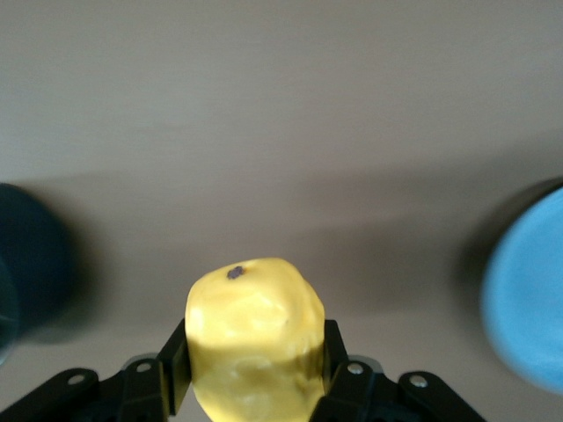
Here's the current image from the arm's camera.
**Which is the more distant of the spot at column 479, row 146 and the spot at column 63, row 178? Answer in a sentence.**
Out of the spot at column 479, row 146 and the spot at column 63, row 178, the one further from the camera is the spot at column 63, row 178.

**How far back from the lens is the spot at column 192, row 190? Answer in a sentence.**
The z-distance from the camera to the spot at column 192, row 190 is 12.4 inches.

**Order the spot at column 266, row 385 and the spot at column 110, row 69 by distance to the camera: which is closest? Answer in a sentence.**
Between the spot at column 266, row 385 and the spot at column 110, row 69, the one closer to the camera is the spot at column 266, row 385.

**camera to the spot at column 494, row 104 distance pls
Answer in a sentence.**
From the lens, the spot at column 494, row 104 is about 10.7 inches away.

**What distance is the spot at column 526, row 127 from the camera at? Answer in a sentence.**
The spot at column 526, row 127 has a depth from the camera of 10.8 inches.

